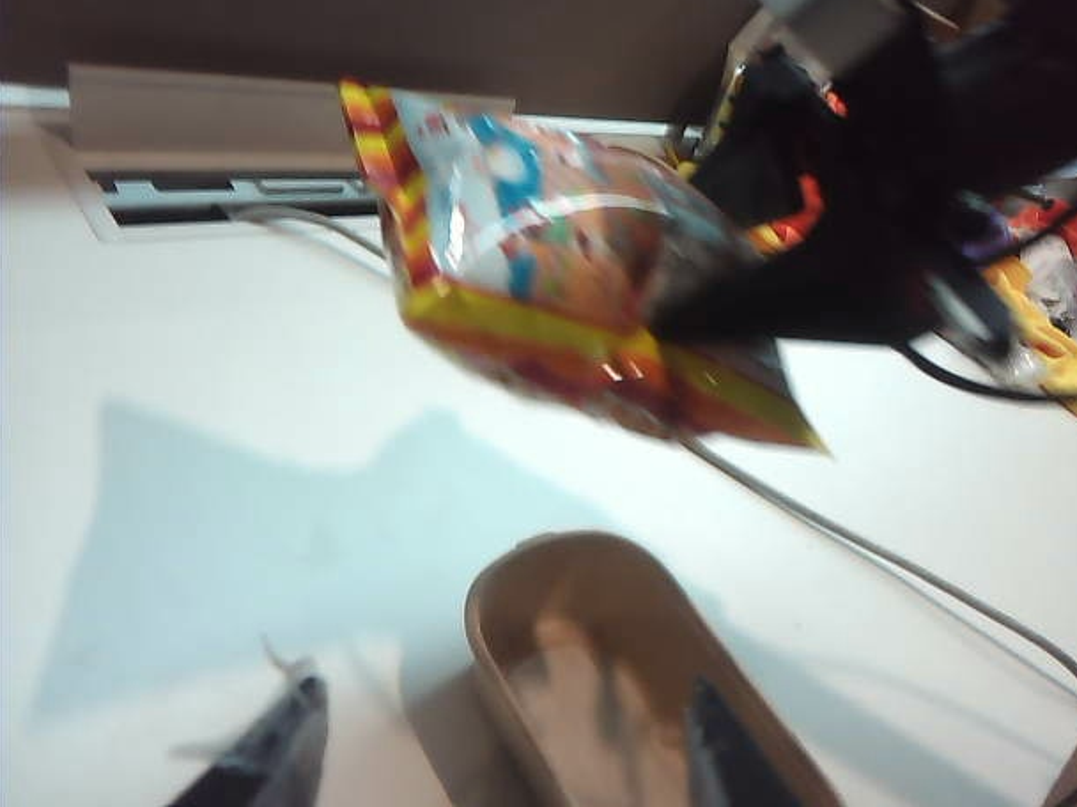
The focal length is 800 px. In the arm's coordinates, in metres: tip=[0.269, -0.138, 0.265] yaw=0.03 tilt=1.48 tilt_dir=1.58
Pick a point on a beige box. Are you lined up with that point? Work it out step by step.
Beige box: at (486, 639)
Going straight down, the gripper lands: below the picture
Gap right in the picture ~ 0.028 m
Gap up in the picture ~ 0.166 m
Picture right, in the arm's axes = (cos(yaw), sin(yaw)) = (cos(0.03), sin(0.03)) = (1.000, 0.030)
Picture up, in the arm's axes = (-sin(yaw), cos(yaw)) = (-0.030, 1.000)
Move = gap right * picture right + gap up * picture up = 0.028 * (1.000, 0.030) + 0.166 * (-0.030, 1.000) = (0.023, 0.167) m
New position = tip + move = (0.269, -0.138) + (0.023, 0.167) = (0.292, 0.029) m
Distance to move = sqrt(0.023**2 + 0.167**2) = 0.169 m
Lined up (within 0.02 m)? 0.169 >= 0.02, so no
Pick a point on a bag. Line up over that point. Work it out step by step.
Bag: at (530, 241)
Going straight down, the gripper lands: below the picture
Gap right in the picture ~ -0.005 m
Gap up in the picture ~ 0.144 m
Picture right, in the arm's axes = (cos(yaw), sin(yaw)) = (cos(0.03), sin(0.03)) = (1.000, 0.030)
Picture up, in the arm's axes = (-sin(yaw), cos(yaw)) = (-0.030, 1.000)
Move = gap right * picture right + gap up * picture up = -0.005 * (1.000, 0.030) + 0.144 * (-0.030, 1.000) = (-0.009, 0.144) m
New position = tip + move = (0.269, -0.138) + (-0.009, 0.144) = (0.260, 0.006) m
Distance to move = sqrt((-0.009)**2 + 0.144**2) = 0.144 m
Lined up already (within 0.02 m)? 0.144 >= 0.02, so no
